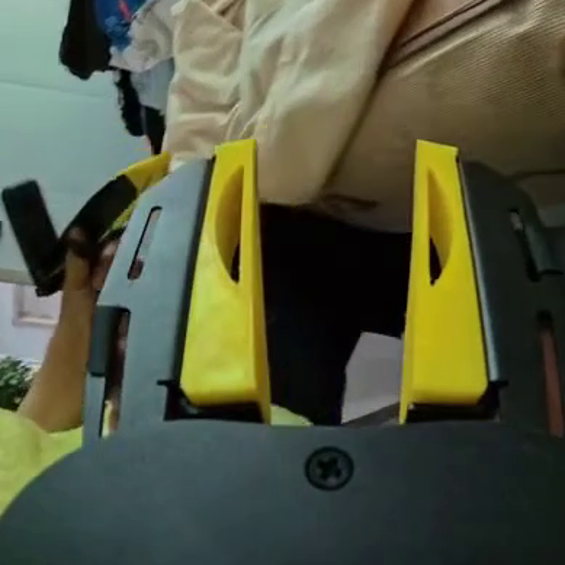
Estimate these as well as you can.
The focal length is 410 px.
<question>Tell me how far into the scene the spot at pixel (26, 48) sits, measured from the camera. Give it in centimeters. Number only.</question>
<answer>172</answer>
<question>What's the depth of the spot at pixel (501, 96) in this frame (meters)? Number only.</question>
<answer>0.18</answer>
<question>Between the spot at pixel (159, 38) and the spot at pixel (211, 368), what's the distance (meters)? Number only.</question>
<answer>0.88</answer>
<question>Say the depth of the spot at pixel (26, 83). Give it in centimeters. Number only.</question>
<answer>176</answer>
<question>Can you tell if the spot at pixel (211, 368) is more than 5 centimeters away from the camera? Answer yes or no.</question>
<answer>yes</answer>
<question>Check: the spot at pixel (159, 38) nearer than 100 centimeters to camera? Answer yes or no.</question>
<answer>yes</answer>
